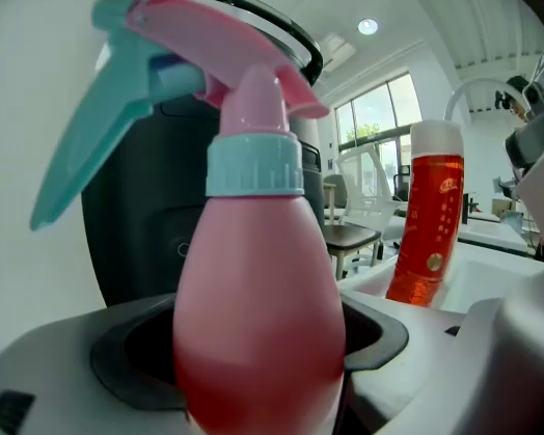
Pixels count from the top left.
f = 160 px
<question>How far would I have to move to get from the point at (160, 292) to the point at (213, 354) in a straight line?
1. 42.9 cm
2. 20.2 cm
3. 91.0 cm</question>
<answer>2</answer>
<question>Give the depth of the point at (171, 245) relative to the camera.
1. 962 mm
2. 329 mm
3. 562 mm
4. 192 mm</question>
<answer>4</answer>
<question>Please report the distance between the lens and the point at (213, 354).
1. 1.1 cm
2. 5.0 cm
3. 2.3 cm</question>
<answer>2</answer>
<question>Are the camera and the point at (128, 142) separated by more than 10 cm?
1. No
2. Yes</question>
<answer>2</answer>
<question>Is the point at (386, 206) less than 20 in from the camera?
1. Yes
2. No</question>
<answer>2</answer>
